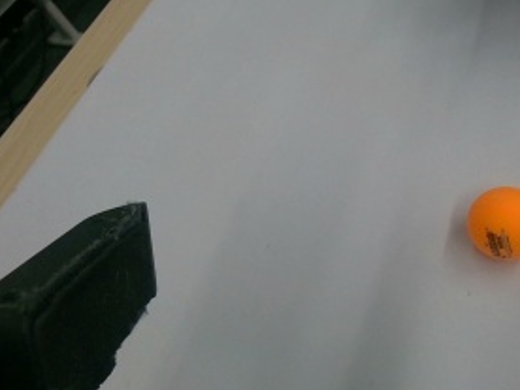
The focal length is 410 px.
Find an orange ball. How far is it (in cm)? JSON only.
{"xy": [505, 221], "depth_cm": 21.0}
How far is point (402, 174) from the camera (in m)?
0.281
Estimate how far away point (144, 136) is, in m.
0.354
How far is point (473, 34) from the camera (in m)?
0.330
